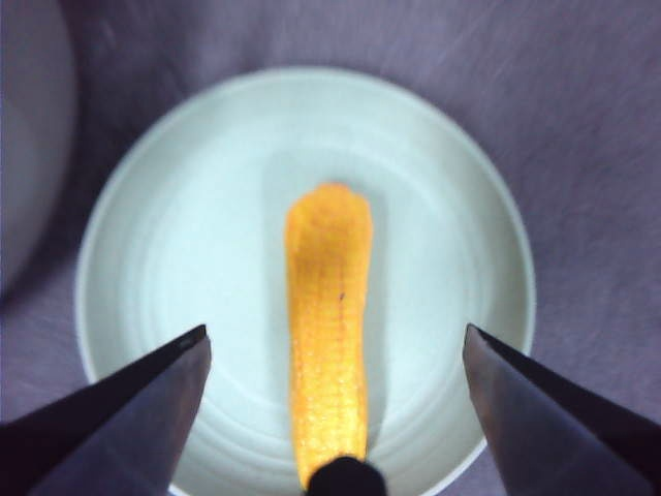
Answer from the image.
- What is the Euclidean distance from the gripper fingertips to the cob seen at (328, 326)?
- The Euclidean distance from the gripper fingertips to the cob seen at (328, 326) is 5.9 cm.
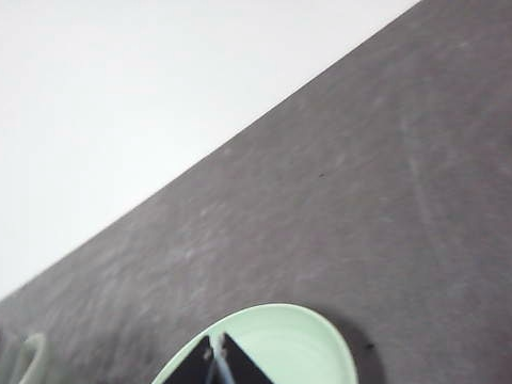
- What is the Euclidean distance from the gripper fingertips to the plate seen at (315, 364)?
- The Euclidean distance from the gripper fingertips to the plate seen at (315, 364) is 21.4 cm.
